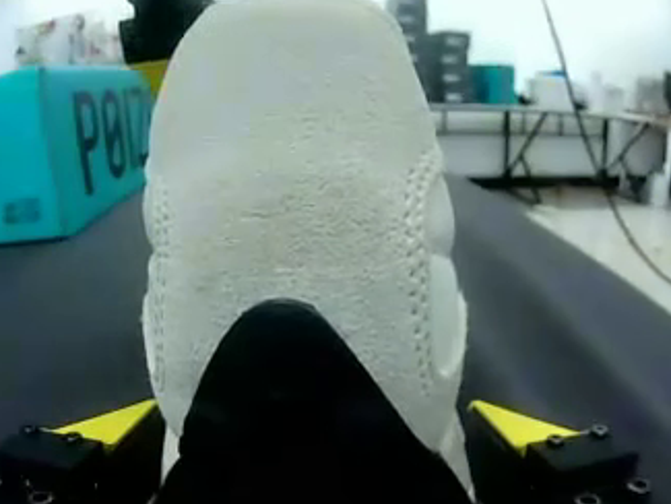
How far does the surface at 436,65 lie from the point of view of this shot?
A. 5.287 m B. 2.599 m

B. 2.599 m

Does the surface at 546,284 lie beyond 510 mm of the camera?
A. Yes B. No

B. No

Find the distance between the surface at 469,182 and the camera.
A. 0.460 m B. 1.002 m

A. 0.460 m

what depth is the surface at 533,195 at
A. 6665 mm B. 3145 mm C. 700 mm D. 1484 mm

B. 3145 mm

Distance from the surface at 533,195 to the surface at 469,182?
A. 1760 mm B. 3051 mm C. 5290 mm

B. 3051 mm

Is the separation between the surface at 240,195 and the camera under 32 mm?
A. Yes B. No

B. No

